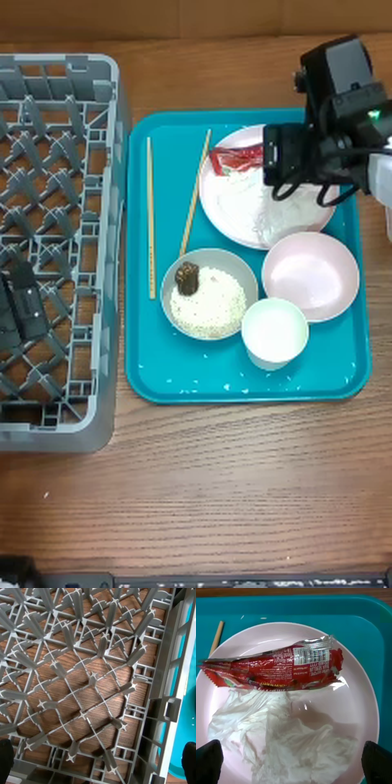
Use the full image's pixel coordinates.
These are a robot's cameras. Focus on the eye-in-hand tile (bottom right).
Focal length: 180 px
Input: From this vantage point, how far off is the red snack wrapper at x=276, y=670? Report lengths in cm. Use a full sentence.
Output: From the viewpoint of this photo, the red snack wrapper at x=276, y=670 is 15.5 centimetres away.
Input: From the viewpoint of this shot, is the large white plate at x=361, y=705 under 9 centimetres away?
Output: No
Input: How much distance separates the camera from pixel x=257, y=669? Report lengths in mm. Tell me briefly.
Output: Pixel x=257, y=669 has a depth from the camera of 159 millimetres.
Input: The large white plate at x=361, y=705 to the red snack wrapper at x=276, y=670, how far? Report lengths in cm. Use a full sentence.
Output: The Euclidean distance from the large white plate at x=361, y=705 to the red snack wrapper at x=276, y=670 measures 8.4 centimetres.
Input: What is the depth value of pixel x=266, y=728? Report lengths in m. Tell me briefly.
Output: The z-distance from the camera to pixel x=266, y=728 is 0.178 metres.
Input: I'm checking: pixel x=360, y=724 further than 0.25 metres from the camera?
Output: No
